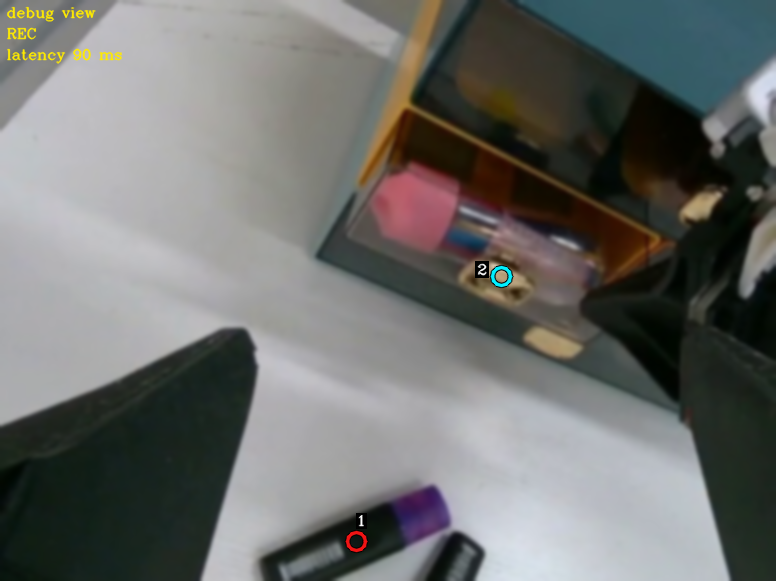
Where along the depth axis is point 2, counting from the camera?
38.0 cm
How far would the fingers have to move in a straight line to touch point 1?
26.9 cm
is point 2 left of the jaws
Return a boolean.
false
